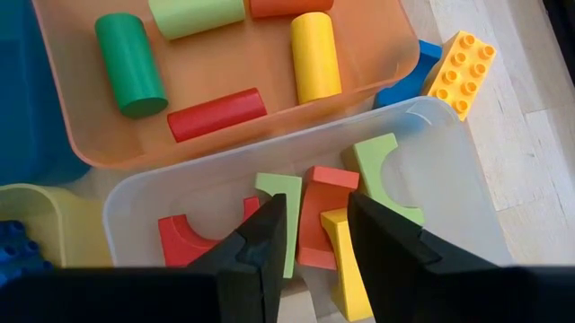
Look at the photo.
Question: Depth order question: does the spot at x=34, y=48 come after the spot at x=178, y=39 going away from the camera?
Answer: No

Question: Tell me how far into the scene the spot at x=23, y=155 sits, measured from the camera.
Answer: 5.5 in

Question: Depth estimate for the spot at x=473, y=209, please.
Answer: 8.6 in

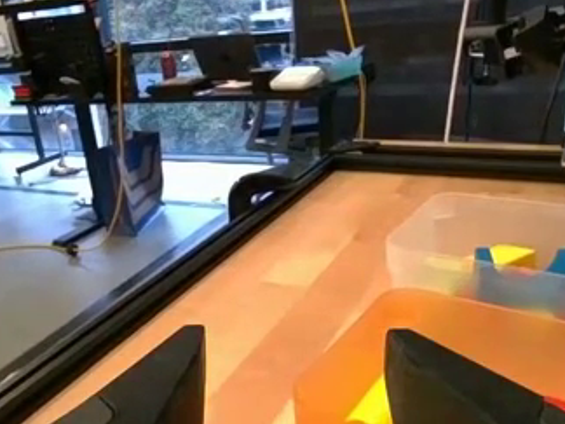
Question: Depth order question: does the spot at x=11, y=253 come after the spot at x=49, y=417 going away from the camera?
Answer: Yes

Question: Tell me how far into the scene the spot at x=407, y=276 sits, measured from the camera.
Answer: 15.9 in

Question: Depth estimate for the spot at x=368, y=9, please.
Answer: 128.8 in

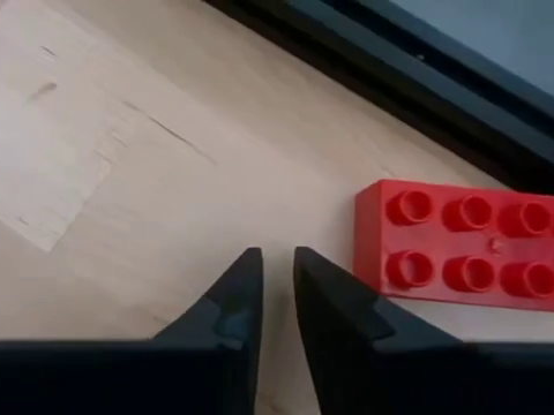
Question: Tell me how far into the scene the spot at x=105, y=103 sits, measured from the camera.
Answer: 4.7 in

Question: Depth estimate for the spot at x=14, y=276, please.
Answer: 4.1 in

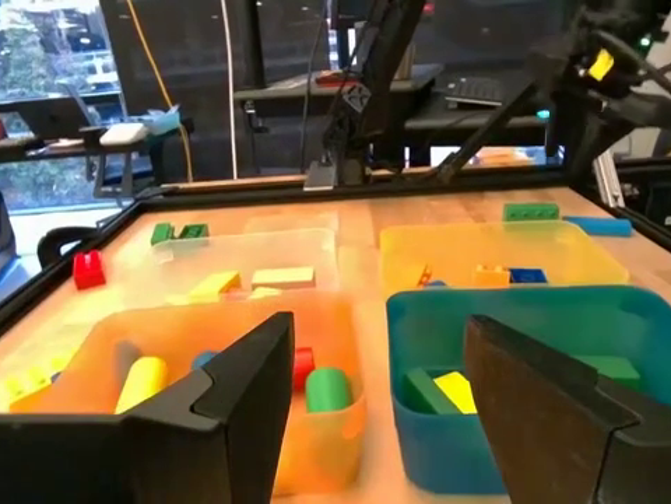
Question: Tell me how far into the scene the spot at x=23, y=377 sits, measured from the camera.
Answer: 13.6 in

Question: Depth estimate for the spot at x=645, y=46, please.
Answer: 16.7 in

